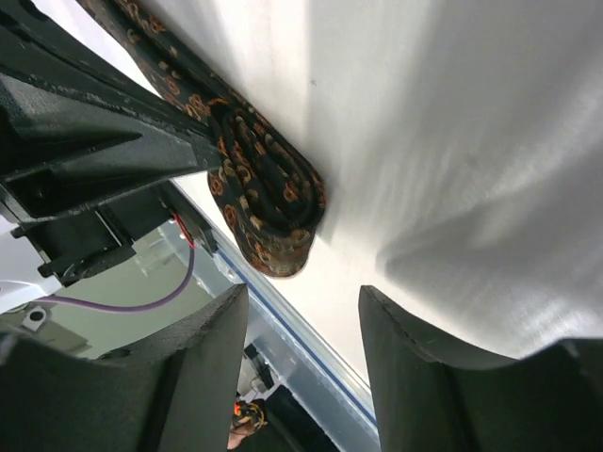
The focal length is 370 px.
closest to cam between the spot at pixel (x=252, y=186) and the spot at pixel (x=366, y=17)?
Answer: spot at pixel (x=366, y=17)
Depth of the spot at pixel (x=238, y=110) from the viewer? In cm, please.
Answer: 15.7
Camera-to-table at pixel (x=301, y=297) range? In cm, please. If it isn't there, say "skip".
Answer: 29.2
